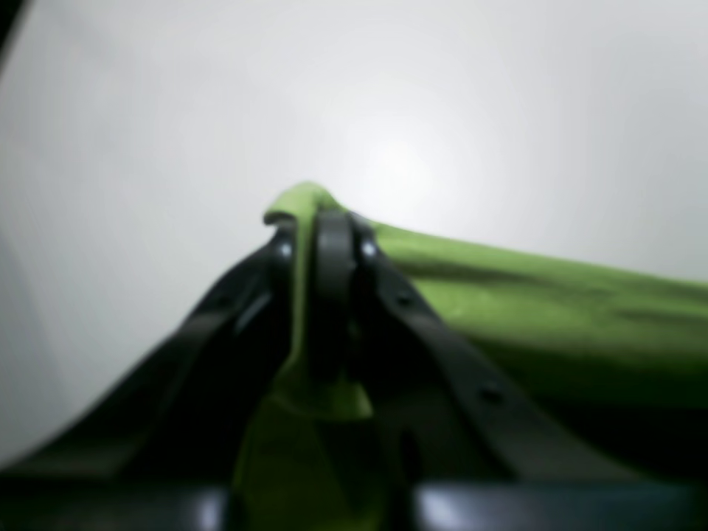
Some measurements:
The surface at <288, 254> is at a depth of 10.2 centimeters.
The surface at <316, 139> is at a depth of 24.0 centimeters.
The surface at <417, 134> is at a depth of 24.0 centimeters.
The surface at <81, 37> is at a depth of 27.8 centimeters.
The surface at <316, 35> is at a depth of 26.9 centimeters.
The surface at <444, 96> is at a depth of 24.9 centimeters.
